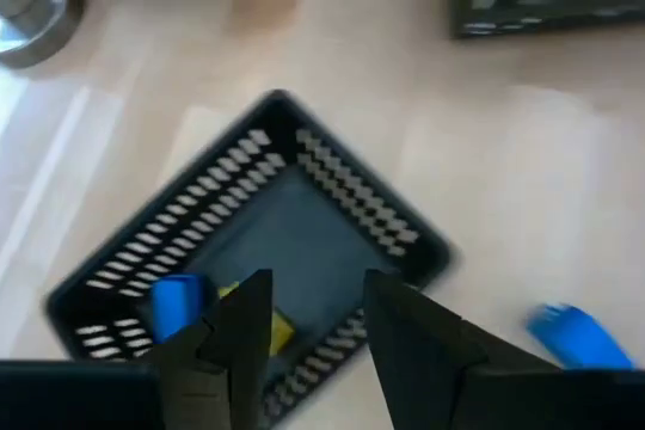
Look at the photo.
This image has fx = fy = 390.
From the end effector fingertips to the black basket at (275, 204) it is 0.121 m.
